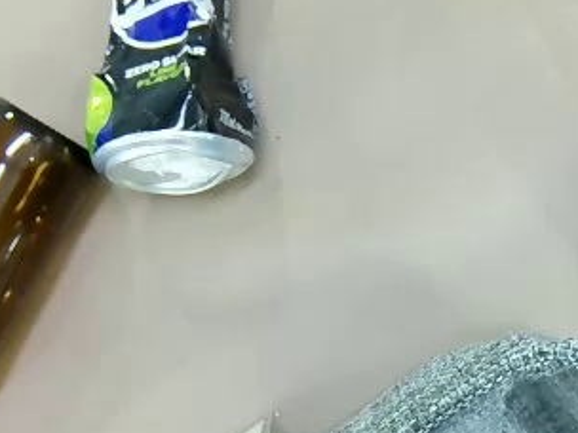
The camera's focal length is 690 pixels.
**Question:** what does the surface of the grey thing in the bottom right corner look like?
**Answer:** it has a coarse, woven-looking texture with mottled light and dark grey.

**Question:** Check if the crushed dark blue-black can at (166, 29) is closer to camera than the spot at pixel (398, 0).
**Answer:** yes

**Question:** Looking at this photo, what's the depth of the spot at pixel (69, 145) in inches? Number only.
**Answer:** 9.7

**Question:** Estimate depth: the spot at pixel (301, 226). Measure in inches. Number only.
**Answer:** 10.2

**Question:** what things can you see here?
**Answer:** there's a crushed can, part of a shiny brown glass-like object, a grey fabric-looking item and a small bit of something at the bottom edge, all on a plain beige surface.

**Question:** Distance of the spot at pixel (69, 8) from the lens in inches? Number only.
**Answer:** 12.0

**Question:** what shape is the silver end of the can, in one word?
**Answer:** round

